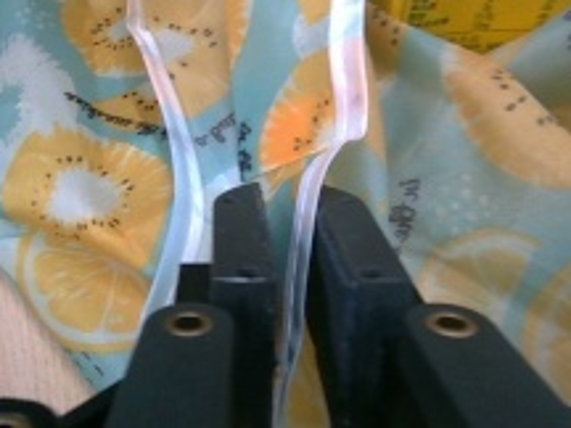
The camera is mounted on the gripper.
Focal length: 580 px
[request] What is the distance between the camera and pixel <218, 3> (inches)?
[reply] 6.5 in
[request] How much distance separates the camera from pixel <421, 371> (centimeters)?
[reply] 6.4 cm
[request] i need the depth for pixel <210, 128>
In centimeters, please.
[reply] 14.1 cm
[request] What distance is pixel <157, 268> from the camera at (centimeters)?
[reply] 12.4 cm
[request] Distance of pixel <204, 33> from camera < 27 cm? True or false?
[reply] true
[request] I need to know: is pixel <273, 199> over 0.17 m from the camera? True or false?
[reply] false
